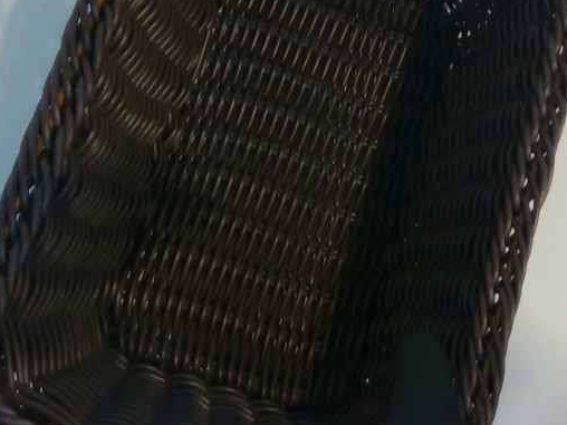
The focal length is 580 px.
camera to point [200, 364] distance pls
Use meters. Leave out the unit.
0.279
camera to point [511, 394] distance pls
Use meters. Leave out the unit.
0.315
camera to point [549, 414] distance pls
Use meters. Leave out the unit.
0.318
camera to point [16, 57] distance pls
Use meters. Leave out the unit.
0.280
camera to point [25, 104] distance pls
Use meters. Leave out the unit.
0.278
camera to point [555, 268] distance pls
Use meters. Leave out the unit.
0.321
